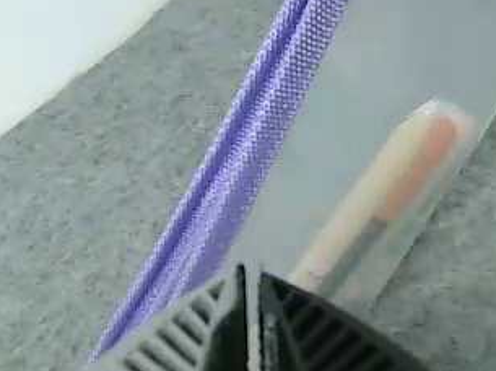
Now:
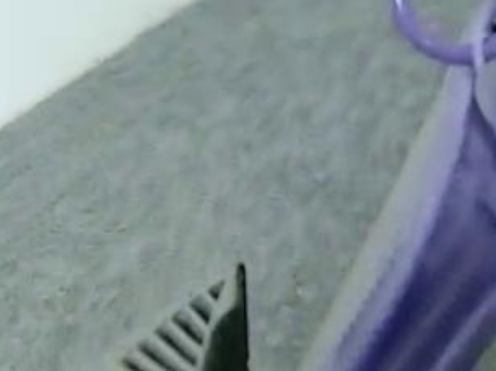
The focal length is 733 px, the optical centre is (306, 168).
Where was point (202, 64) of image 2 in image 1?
[134, 96]
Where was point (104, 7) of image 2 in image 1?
[35, 51]
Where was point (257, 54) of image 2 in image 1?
[186, 82]
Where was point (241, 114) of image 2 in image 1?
[174, 138]
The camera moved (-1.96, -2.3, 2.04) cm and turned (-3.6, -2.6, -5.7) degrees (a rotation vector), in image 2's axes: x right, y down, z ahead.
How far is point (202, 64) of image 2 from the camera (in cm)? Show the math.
In image 1: (134, 96)
Lens distortion: small
Corrected for the turn = (134, 96) rotated by (3.6, 2.6, 5.7) degrees = (178, 35)
Disparity in y = 35 - 64 = -29 px
Pixels from centre = 35 - 168 = -133 px
Depth = (focal length * move down - pixels from centre * move ahead) / disparity = (733 * (-2.3) - (-133) * 2.04) / (-29) = (-1685.9 - (-271.32)) / (-29) = -1414.58 / (-29) = 48.8 cm
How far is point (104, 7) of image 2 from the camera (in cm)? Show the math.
In image 1: (35, 51)
Lens distortion: small
Corrected for the turn = (35, 51) rotated by (3.6, 2.6, 5.7) degrees = (84, -19)
Disparity in y = -19 - 7 = -26 px
Pixels from centre = -19 - 168 = -187 px
Depth = (focal length * move down - pixels from centre * move ahead) / disparity = (733 * (-2.3) - (-187) * 2.04) / (-26) = (-1685.9 - (-381.48)) / (-26) = -1304.42 / (-26) = 50.2 cm
